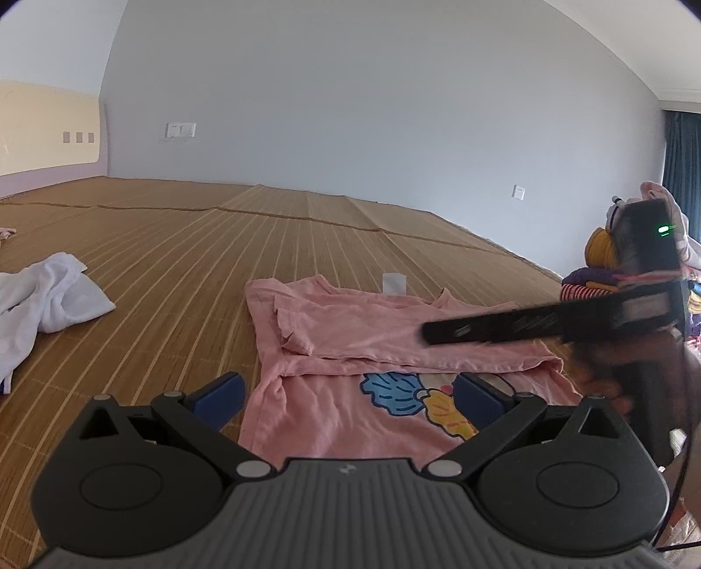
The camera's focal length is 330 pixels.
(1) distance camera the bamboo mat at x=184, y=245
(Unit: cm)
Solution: 45.9
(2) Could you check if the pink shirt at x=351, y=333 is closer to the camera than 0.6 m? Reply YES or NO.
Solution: YES
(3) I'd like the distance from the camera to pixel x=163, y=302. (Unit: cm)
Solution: 28.9
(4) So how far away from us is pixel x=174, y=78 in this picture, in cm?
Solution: 140.8
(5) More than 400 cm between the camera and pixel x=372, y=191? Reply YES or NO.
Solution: NO
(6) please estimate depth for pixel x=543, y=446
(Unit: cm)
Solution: 6.0
